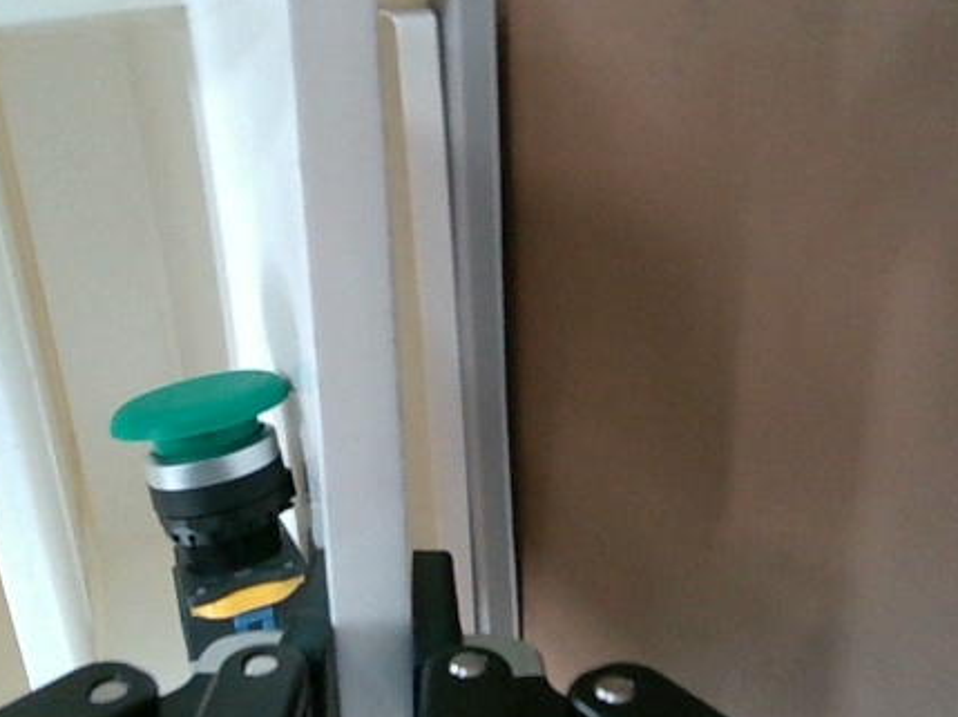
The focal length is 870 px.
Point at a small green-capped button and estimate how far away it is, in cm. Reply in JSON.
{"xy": [195, 418], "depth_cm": 16.5}
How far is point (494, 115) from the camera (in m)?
0.26
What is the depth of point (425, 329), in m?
0.28
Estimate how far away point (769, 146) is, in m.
0.17
